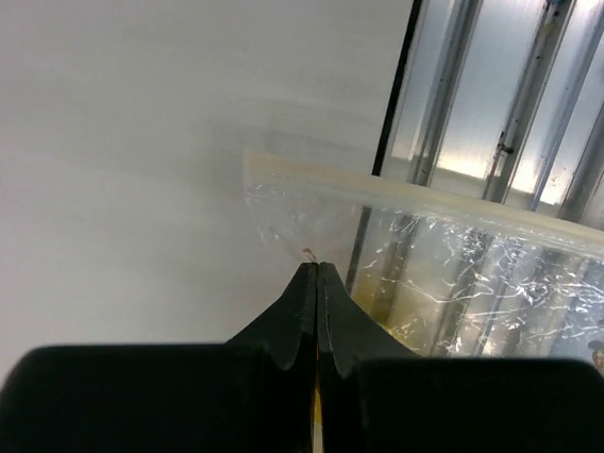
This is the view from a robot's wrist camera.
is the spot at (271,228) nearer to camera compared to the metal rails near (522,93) No
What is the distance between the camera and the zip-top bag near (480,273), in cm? 17 cm.
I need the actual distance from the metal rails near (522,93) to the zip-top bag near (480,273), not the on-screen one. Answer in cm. They're about 7 cm apart.
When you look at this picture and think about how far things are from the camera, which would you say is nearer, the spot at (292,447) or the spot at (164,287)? The spot at (292,447) sits closer.
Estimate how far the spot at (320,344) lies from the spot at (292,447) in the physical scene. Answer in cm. Approximately 2 cm.
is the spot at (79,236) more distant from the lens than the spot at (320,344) Yes
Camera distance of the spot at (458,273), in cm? The depth is 17 cm.
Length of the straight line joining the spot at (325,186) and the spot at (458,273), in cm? It comes to 7 cm.
